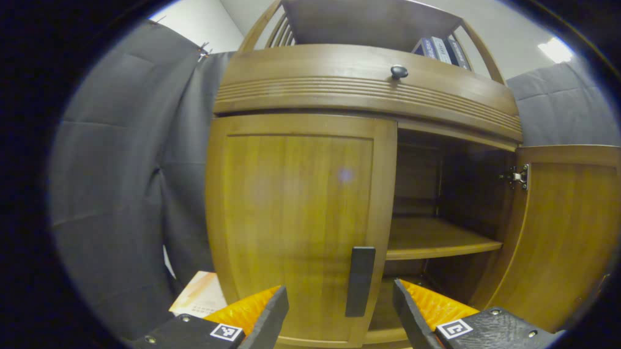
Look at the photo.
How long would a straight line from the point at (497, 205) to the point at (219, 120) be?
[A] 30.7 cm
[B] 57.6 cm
B
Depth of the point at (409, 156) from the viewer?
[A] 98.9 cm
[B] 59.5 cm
B
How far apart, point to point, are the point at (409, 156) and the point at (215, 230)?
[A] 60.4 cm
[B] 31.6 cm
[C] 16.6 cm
A
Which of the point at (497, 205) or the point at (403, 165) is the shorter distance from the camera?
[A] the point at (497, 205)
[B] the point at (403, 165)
A
